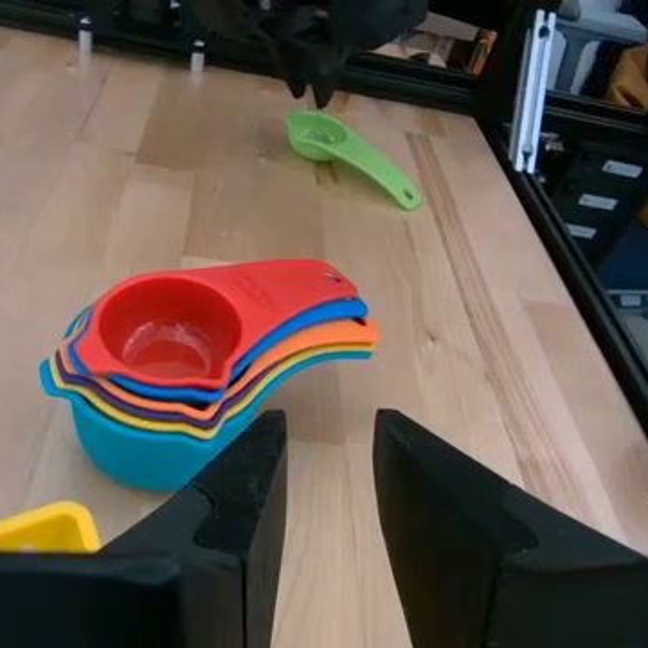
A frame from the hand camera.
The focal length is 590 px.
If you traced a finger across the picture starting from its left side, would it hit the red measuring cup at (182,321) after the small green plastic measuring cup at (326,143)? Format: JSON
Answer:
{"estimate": "no"}
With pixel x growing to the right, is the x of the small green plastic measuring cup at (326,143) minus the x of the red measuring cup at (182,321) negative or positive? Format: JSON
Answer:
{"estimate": "positive"}
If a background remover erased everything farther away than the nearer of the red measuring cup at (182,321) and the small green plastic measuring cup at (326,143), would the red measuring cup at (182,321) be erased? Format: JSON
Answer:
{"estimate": "no"}
